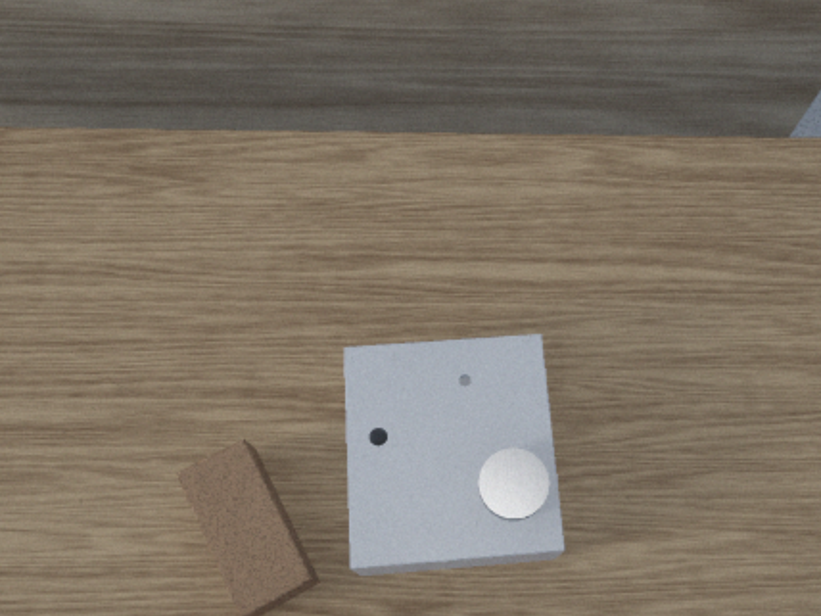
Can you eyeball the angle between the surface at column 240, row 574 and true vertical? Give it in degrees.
90
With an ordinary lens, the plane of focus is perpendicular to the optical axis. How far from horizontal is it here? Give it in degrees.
21
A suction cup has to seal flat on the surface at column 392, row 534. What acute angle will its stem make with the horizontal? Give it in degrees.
90
